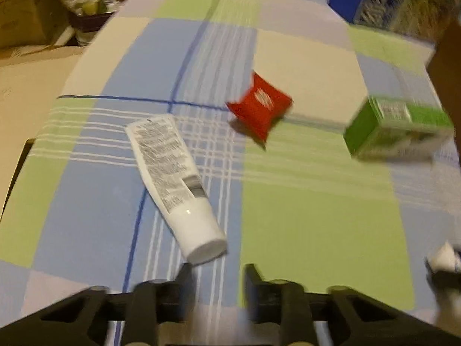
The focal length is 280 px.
Looking at the picture, what's the actual width of the white squeeze tube? [millimeters]
36 millimeters.

Depth-wise, the red sachet or the white squeeze tube: which comes first?
The white squeeze tube.

How long would a straight line from the red sachet @ (259,108) to the white squeeze tube @ (172,179) be? [millimeters]
98 millimeters.

